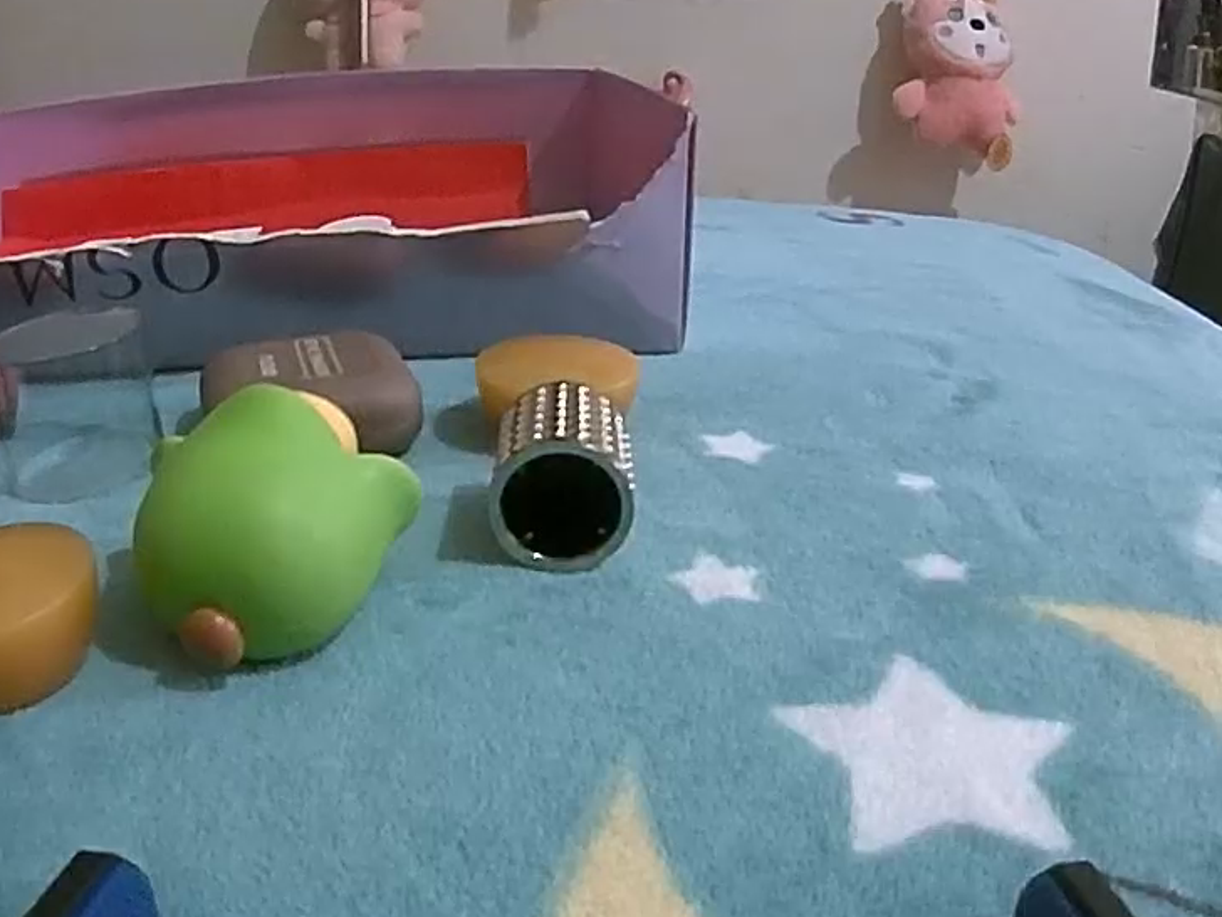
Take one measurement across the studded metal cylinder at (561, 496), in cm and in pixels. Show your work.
Actual span ≈ 3.6 cm
Endpoints: (561, 382), (561, 570)
Span in pixels = 570 − 382 = 188 px
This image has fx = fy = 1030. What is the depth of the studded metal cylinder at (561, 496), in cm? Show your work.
Distance from the camera = focal length × actual span / span in pixels = 1030 × 3.6 / 188 = 19.7 cm
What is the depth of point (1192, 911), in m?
0.111
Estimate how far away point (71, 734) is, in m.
0.139
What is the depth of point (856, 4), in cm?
115.8
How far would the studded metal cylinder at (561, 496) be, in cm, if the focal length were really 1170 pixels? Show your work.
Distance from the camera = focal length × actual span / span in pixels = 1170 × 3.6 / 188 = 22.4 cm
